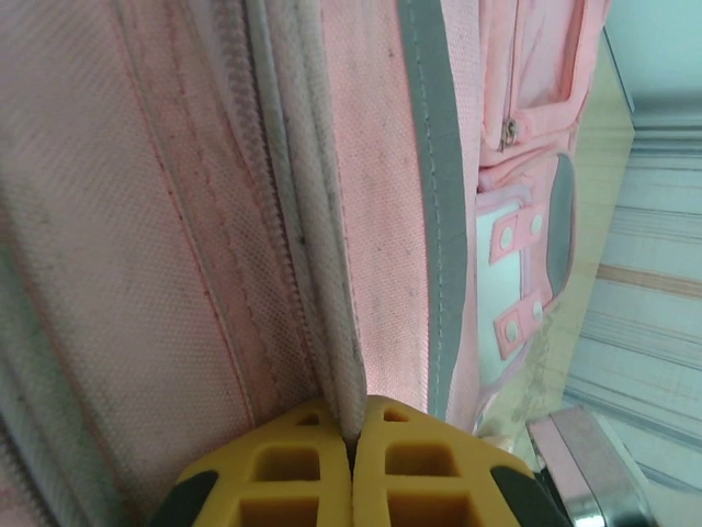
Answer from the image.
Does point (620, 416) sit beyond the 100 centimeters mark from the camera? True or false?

false

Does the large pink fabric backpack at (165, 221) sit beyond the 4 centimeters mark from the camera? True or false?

true

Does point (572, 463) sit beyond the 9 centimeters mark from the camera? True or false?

true

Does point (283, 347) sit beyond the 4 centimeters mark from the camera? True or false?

true

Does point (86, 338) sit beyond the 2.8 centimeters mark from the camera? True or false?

true

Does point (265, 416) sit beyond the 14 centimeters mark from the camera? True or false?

false

